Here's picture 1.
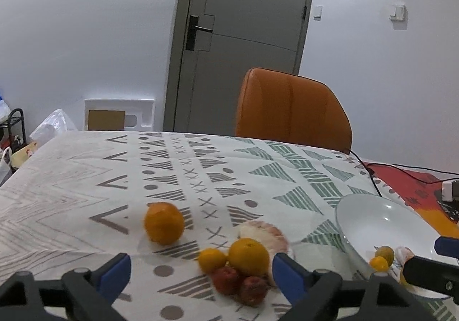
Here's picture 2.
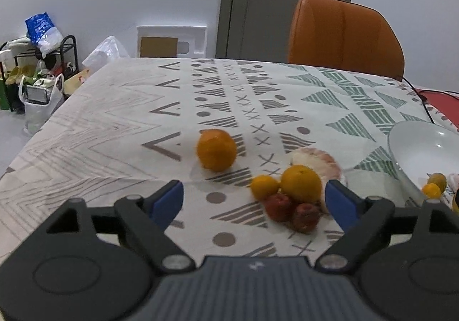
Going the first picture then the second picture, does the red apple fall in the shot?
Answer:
no
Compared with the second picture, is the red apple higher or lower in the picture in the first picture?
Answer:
lower
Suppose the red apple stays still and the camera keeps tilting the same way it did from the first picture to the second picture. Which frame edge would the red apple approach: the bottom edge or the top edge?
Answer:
the top edge
